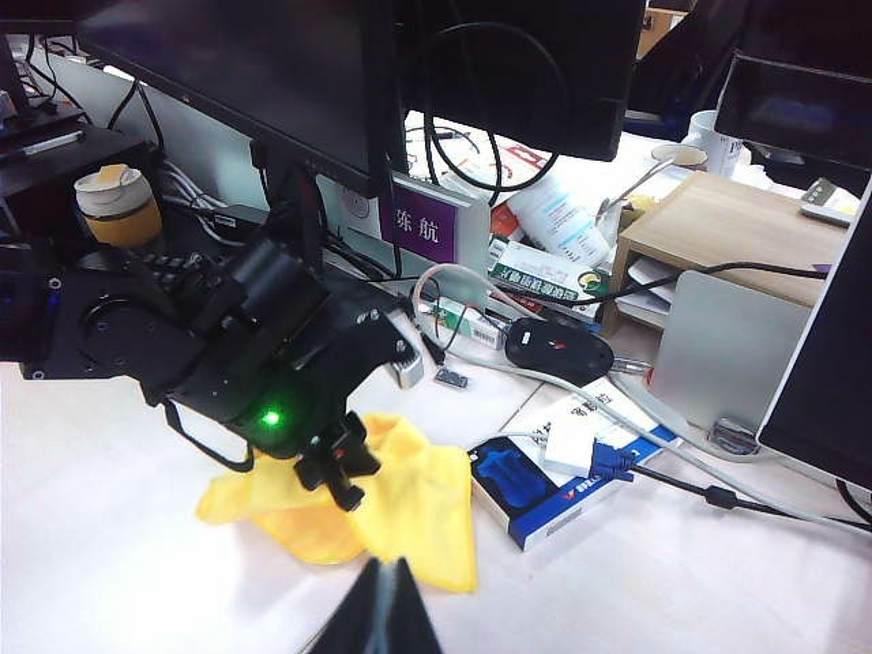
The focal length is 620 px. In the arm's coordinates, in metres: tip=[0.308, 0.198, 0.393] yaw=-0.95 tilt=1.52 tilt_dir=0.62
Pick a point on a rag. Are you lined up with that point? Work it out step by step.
Rag: at (410, 506)
Spot straight below the gripper: below the picture
Offset right in the picture ≈ -0.024 m
Offset up in the picture ≈ 0.271 m
Picture right, in the arm's axes = (cos(yaw), sin(yaw)) = (cos(-0.95), sin(-0.95)) = (0.582, -0.813)
Picture up, in the arm's axes = (-sin(yaw), cos(yaw)) = (0.813, 0.582)
Move = offset right * picture right + offset up * picture up = -0.024 * (0.582, -0.813) + 0.271 * (0.813, 0.582) = (0.206, 0.177) m
New position = tip + move = (0.308, 0.198) + (0.206, 0.177) = (0.514, 0.375) m
Length of the move = sqrt(0.206^2 + 0.177^2) = 0.272 m
Lined up (within 0.02 m)? 0.272 >= 0.02, so no
